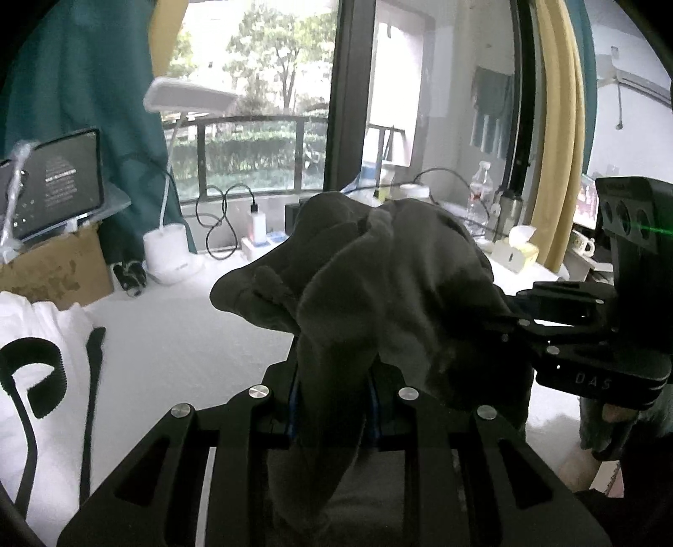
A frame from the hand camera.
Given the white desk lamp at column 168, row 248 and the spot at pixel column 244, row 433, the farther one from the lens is the white desk lamp at column 168, row 248.
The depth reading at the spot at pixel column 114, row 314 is 11.2 in.
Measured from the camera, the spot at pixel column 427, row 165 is 26.9 in away.
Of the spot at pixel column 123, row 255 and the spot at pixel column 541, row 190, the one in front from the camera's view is the spot at pixel column 123, row 255.
